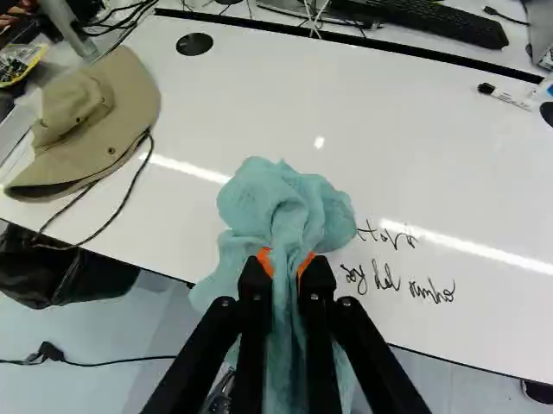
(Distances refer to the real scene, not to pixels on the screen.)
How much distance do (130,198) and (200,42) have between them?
417 millimetres

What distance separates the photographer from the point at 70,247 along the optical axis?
0.302 meters

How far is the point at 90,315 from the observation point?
3.176ft

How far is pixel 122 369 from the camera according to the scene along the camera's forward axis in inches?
35.10

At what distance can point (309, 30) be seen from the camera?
1.637ft

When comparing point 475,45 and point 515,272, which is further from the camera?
point 475,45

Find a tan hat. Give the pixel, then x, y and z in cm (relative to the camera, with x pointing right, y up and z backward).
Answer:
[96, 121], at (-33.3, 16.7, -35.6)

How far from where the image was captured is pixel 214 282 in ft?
0.570

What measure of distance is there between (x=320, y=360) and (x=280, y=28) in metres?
0.679

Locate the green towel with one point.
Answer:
(282, 202)

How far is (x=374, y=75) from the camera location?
17.44 inches

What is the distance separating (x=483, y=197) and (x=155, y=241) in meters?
0.526

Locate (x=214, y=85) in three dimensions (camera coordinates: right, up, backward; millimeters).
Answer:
(-147, 274, -432)

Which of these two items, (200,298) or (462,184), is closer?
(200,298)

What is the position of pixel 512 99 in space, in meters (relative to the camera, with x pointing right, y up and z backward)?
(0.476, 0.242, -0.409)

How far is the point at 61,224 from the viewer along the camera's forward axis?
31.5 cm

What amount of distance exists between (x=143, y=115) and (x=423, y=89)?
0.567 m

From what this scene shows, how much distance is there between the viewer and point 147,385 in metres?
0.871

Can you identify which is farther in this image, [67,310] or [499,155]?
[67,310]

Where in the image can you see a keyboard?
(423, 18)
